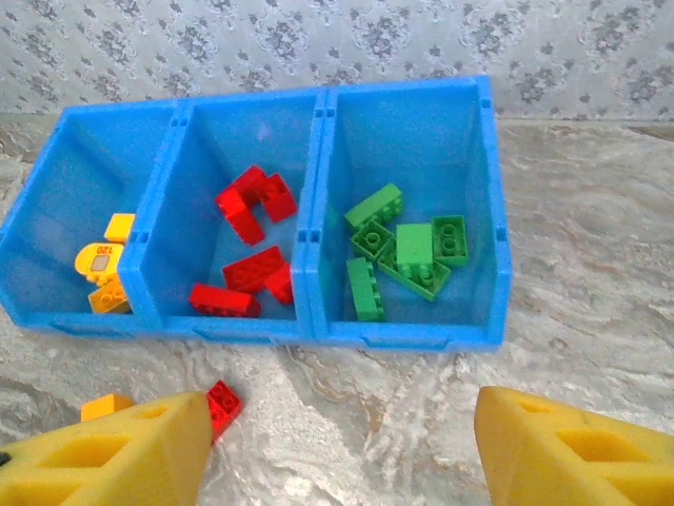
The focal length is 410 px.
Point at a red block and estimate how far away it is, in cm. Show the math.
Position in the image: (214, 300)
Endpoints: (189, 296), (261, 311)
Size in the image = sqrt((261 - 189)**2 + (311 - 296)**2) = 74 px
True size ~ 7.2 cm
Distance = focal length * true size / size in the image = 410 * 7.2 / 74 = 39.9 cm
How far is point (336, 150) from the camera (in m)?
0.391
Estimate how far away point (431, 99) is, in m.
0.393
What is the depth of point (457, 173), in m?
0.459
